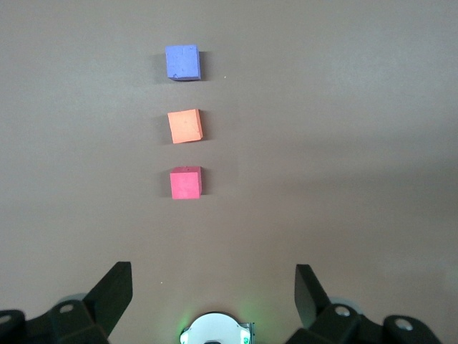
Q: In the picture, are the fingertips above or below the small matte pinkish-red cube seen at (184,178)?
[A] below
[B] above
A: A
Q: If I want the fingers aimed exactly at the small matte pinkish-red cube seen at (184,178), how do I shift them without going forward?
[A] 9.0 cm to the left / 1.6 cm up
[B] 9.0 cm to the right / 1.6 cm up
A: A
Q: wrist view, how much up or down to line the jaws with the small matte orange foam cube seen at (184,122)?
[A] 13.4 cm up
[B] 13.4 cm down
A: A
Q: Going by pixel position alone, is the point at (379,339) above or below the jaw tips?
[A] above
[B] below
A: B
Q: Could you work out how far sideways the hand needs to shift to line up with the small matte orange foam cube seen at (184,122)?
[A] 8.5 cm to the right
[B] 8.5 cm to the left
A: B
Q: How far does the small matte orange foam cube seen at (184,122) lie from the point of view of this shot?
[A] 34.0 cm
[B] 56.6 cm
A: B
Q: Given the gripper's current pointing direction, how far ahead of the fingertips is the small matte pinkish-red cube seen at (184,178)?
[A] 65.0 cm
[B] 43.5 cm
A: B
